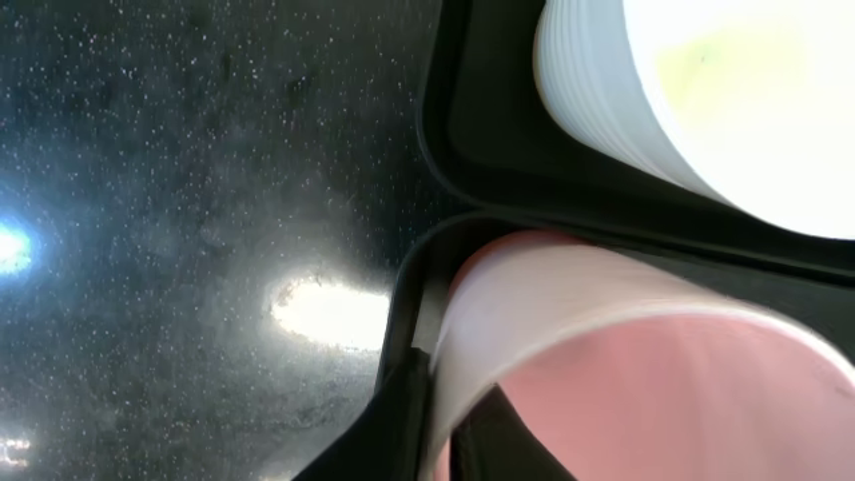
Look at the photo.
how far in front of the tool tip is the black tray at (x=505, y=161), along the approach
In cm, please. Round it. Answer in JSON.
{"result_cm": 7}
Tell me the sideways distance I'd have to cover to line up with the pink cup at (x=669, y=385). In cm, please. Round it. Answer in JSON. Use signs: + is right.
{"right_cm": 7}
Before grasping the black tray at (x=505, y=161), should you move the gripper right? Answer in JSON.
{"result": true}
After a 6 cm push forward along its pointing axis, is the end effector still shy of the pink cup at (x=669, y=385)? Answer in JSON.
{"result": false}
